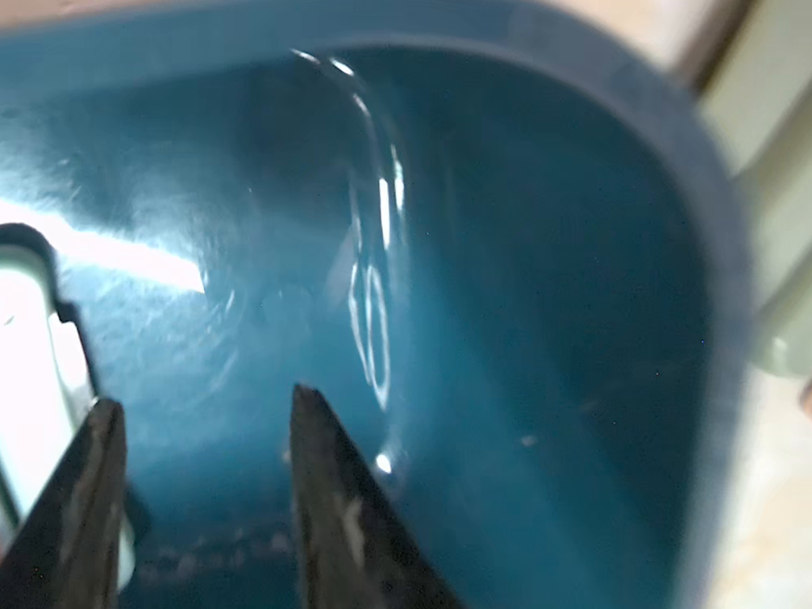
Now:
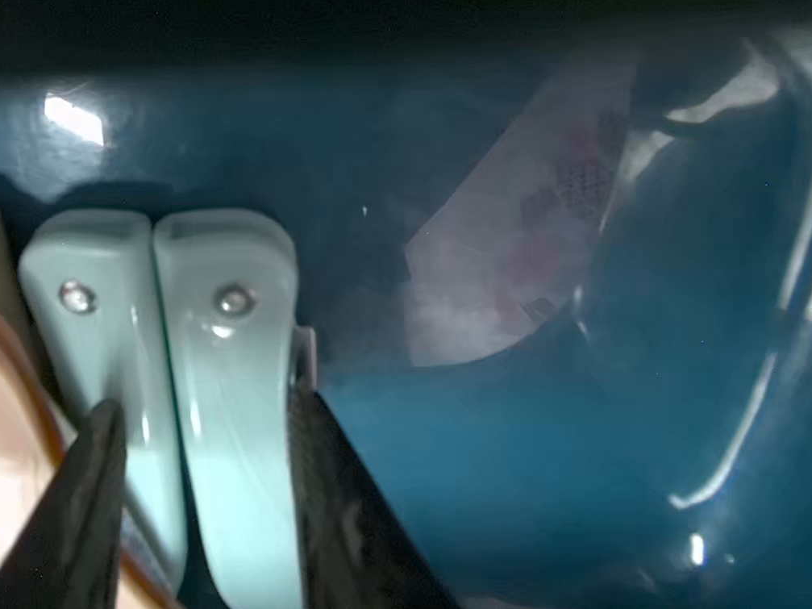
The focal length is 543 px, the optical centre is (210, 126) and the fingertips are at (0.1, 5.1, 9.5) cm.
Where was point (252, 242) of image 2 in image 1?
[9, 265]
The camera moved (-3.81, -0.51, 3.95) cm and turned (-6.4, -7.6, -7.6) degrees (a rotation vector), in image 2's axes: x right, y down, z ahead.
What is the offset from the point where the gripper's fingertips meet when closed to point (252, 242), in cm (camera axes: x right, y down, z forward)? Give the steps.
Same point in image 1: (9, 265)
Lens distortion: small
Corrected for the turn = (9, 265) rotated by (6.4, 7.6, 7.6) degrees = (79, 176)
Shift in x = 79 - 252 = -173 px
Pixels from centre = 79 - 210 = -131 px
Depth = (focal length * move right - pixels from centre * move ahead) / shift = (543 * (-3.81) - (-131) * 3.95) / (-173) = (-2068.83 - (-517.45)) / (-173) = -1551.38 / (-173) = 9.0 cm
Right of the camera = (x - centre x) * depth / focal length = (252 - 210) * 9.0 / 543 = 0.7 cm
Down from the camera = (y - centre y) * depth / focal length = (242 - 126) * 9.0 / 543 = 1.9 cm
From the fingertips = (right, down, depth) - fingertips = (0.7, 1.9, 9.0) - (0.1, 5.1, 9.5) = (0.6, -3.2, -0.5) cm
Between the fingers? no
